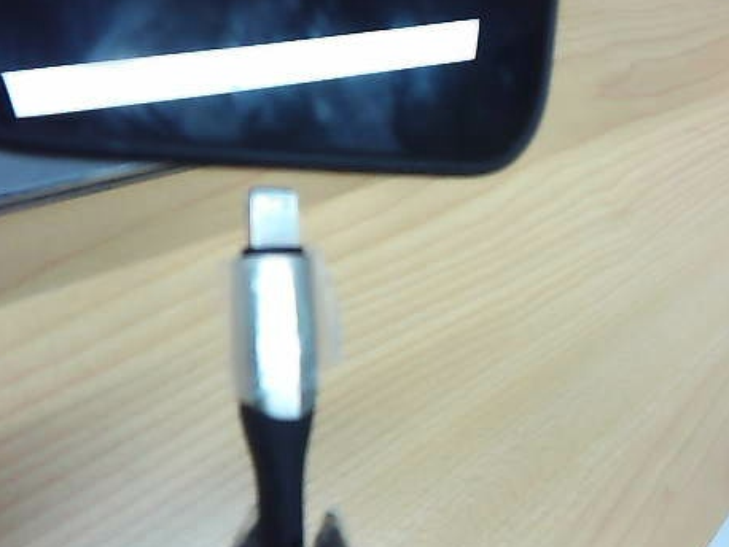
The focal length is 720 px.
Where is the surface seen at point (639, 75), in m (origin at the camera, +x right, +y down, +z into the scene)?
(0.144, -0.104, 0.379)

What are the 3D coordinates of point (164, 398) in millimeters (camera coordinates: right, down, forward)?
(-47, 29, 171)

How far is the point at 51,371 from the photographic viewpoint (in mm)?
156

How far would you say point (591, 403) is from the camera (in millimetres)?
275

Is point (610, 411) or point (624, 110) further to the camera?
point (624, 110)

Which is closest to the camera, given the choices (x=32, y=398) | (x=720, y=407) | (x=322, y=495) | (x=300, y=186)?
(x=32, y=398)

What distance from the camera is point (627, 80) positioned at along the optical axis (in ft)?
1.210

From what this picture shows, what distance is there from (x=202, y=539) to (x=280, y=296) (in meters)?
0.110

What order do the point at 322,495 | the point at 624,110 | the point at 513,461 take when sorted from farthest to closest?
the point at 624,110, the point at 513,461, the point at 322,495

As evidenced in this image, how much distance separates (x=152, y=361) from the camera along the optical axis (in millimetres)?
171

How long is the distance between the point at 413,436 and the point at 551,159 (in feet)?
0.479

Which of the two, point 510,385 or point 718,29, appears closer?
point 510,385

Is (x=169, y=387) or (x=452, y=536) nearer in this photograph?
(x=169, y=387)

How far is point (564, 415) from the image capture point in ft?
0.859

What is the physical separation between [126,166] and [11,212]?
0.087 feet

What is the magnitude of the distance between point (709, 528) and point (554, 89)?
0.196 metres

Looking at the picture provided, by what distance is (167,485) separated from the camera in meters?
0.166

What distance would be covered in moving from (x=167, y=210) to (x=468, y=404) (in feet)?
0.371

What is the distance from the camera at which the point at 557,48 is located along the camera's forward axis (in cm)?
33.4

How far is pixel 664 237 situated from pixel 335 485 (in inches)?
8.97

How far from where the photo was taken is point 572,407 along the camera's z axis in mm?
266

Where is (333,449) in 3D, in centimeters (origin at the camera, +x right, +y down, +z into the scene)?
(-0.8, 4.7, 19.6)

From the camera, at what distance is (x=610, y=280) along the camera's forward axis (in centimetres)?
30.6
